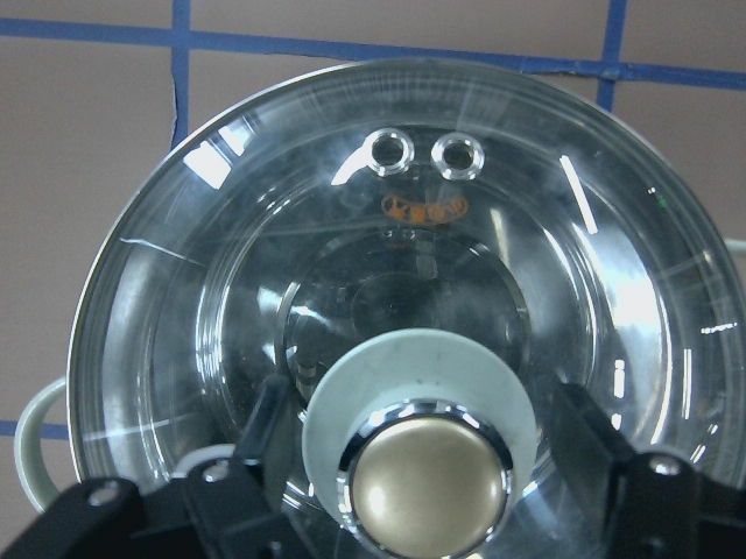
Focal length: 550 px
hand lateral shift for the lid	Left by 0.017 m
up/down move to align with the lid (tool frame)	Up by 0.060 m
